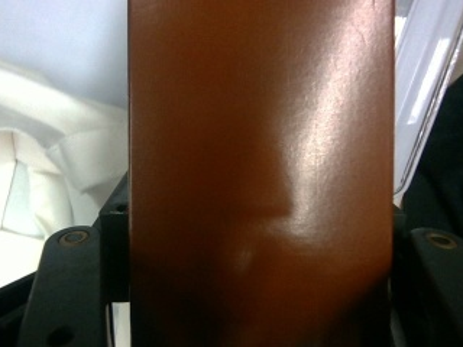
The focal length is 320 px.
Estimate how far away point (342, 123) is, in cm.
6.7
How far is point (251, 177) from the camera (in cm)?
6.7
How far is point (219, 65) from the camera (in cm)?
6.6
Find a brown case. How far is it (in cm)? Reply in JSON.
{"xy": [259, 166], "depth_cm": 6.7}
